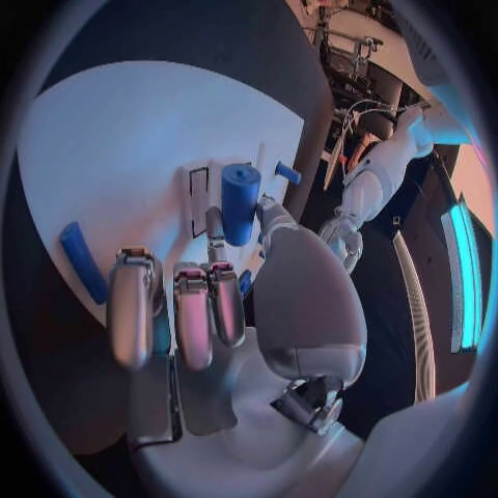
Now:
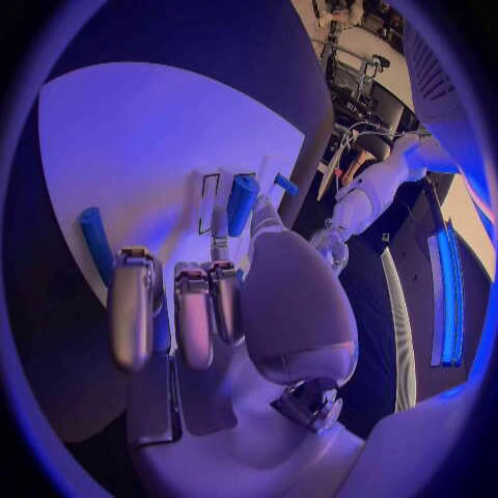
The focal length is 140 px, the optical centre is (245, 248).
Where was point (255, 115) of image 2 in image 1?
[245, 100]
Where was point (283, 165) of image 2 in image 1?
[284, 154]
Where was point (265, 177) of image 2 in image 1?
[264, 168]
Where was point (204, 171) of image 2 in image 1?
[191, 167]
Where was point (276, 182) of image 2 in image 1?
[277, 171]
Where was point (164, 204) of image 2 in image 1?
[149, 209]
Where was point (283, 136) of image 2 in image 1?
[280, 121]
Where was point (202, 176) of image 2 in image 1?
[189, 172]
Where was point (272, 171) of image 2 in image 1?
[272, 161]
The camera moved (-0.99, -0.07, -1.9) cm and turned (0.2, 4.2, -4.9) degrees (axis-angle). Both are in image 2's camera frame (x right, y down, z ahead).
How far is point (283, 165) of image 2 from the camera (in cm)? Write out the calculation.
Match in image 1: (284, 154)
Lens distortion: too large to triangulate
Estimated depth: about 26.1 cm
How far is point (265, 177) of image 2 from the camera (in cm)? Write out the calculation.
Match in image 1: (264, 168)
Lens distortion: too large to triangulate
Estimated depth: about 22.3 cm
